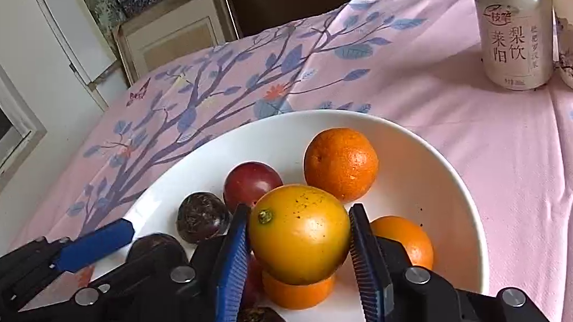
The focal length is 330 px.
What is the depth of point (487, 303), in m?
0.07
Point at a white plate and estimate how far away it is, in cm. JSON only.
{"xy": [433, 171], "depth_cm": 17.0}
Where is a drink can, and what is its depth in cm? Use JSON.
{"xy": [516, 29], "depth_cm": 19.0}
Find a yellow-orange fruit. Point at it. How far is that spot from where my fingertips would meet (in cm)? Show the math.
Where the fingertips would meet: at (304, 221), depth ~ 12.9 cm
Yellow-orange fruit: at (299, 234), depth ~ 9.9 cm
Forward = object depth - fingertip depth = 9.9 - 12.9 = -3.0 cm
Right of the fingertips ~ -0.2 cm
Down from the fingertips ~ -0.4 cm
Total distance = sqrt(forward**2 + right**2 + down**2) = sqrt((-3.0)**2 + (-0.2)**2 + (-0.4)**2) = 3.0 cm
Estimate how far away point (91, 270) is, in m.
0.25
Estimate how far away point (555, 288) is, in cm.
11.2
